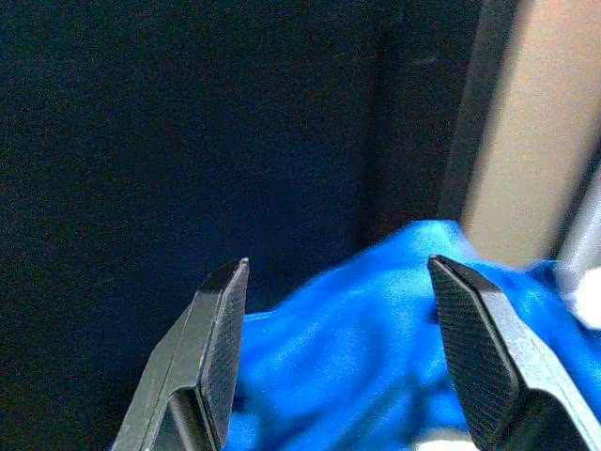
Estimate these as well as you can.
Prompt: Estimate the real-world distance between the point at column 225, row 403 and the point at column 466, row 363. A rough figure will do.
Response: 6 cm

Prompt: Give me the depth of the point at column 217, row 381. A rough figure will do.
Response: 8 cm

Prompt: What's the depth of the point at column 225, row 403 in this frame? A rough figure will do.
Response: 8 cm

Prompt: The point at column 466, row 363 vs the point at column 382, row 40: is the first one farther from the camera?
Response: no

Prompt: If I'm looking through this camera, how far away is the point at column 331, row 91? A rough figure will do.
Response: 28 cm

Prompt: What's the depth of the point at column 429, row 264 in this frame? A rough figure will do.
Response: 11 cm

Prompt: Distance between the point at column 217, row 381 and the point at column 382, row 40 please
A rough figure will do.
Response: 28 cm

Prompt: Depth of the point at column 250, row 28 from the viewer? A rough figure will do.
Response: 23 cm

